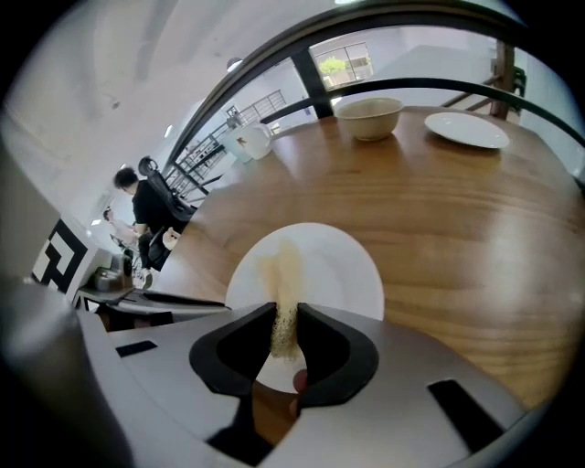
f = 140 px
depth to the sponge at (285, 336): 96 millimeters
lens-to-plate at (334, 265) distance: 116 millimeters
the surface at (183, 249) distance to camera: 305 millimeters
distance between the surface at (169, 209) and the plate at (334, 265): 1421 millimeters
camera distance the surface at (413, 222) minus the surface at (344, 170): -76 millimeters
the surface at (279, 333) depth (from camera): 96 millimeters
